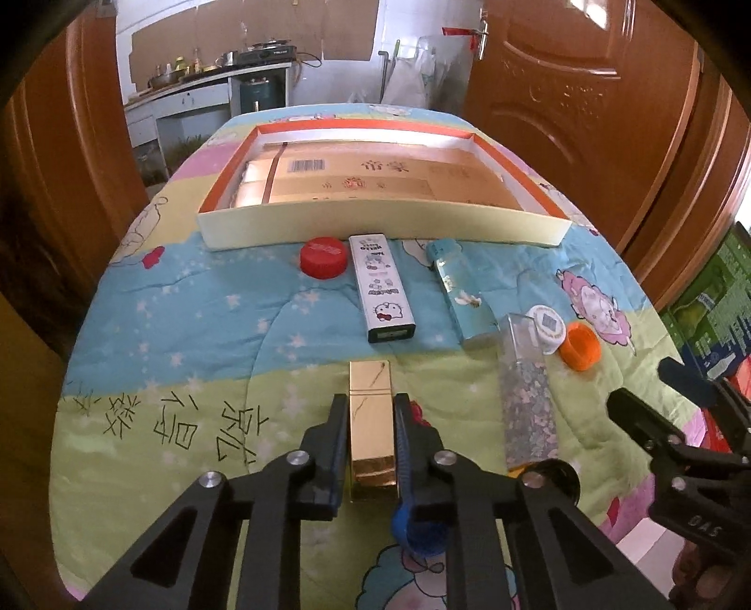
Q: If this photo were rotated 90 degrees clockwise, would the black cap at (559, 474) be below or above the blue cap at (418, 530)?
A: below
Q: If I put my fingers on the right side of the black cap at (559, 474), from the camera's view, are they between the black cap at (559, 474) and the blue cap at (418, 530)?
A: no
